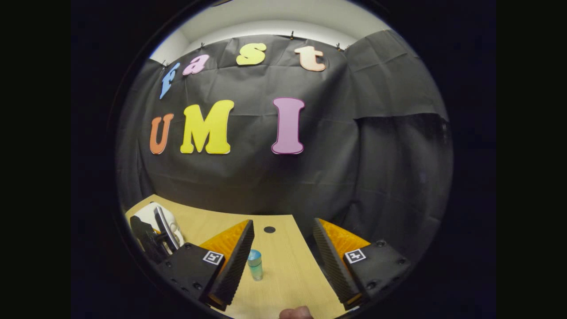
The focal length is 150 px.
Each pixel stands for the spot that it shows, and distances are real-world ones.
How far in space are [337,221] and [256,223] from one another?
54.7 centimetres

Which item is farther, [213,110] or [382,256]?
[213,110]

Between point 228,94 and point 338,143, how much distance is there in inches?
28.32

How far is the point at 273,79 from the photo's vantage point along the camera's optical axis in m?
0.680

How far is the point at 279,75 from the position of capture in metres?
0.682

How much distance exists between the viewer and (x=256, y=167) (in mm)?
752

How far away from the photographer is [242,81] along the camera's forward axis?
26.17 inches

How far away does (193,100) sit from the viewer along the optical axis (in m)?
0.638

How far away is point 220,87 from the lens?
2.148 ft

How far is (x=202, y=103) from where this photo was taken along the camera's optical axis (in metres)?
0.656

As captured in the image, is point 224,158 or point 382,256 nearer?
point 382,256

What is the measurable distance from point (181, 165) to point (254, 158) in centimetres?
43.5

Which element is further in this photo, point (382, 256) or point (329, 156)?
point (329, 156)

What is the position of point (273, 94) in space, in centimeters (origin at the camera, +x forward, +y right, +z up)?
(70.1, -4.0, 49.5)

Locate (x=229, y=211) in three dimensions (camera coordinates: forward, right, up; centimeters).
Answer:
(78.3, -30.2, -24.9)

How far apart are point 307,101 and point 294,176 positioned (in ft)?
1.608

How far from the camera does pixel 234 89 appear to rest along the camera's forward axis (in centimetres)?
66.8

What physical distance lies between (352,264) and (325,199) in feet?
2.693

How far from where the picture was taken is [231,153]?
732 mm

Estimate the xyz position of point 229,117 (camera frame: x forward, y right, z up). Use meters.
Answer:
(0.695, -0.276, 0.341)

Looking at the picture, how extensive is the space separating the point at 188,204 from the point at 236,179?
14.37 inches
